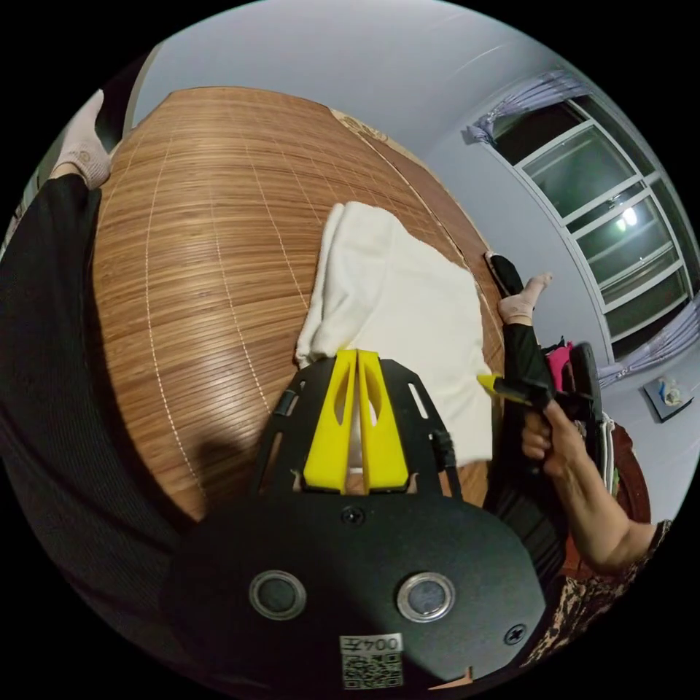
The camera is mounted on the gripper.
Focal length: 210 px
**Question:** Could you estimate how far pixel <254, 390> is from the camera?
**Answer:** The camera is 6.0 inches from pixel <254, 390>.

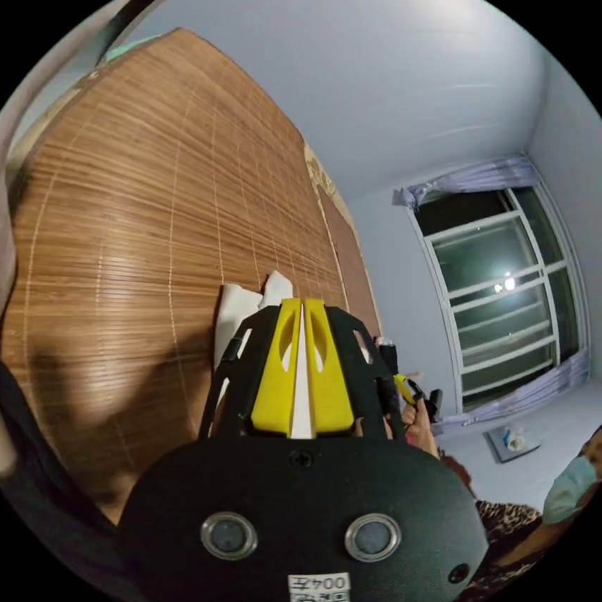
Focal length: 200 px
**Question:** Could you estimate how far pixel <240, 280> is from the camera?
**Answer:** The camera is 10.8 inches from pixel <240, 280>.

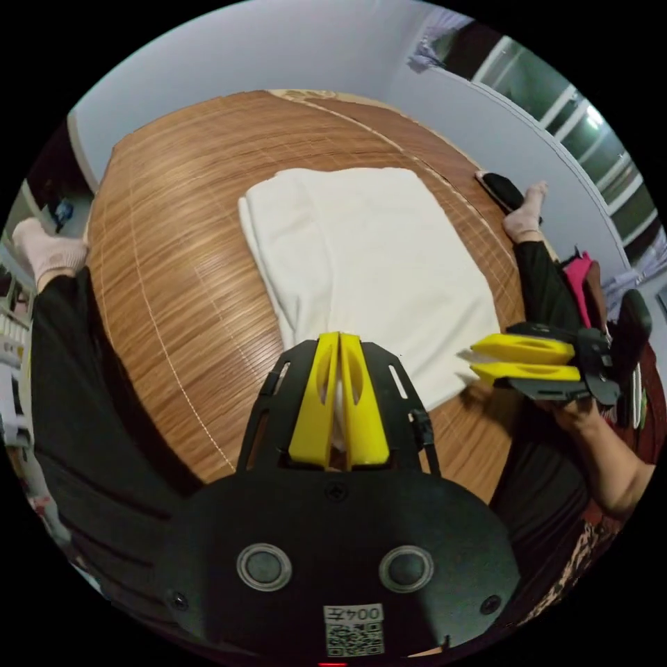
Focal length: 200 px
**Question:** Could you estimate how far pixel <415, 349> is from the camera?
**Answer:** The camera is 8.1 inches from pixel <415, 349>.

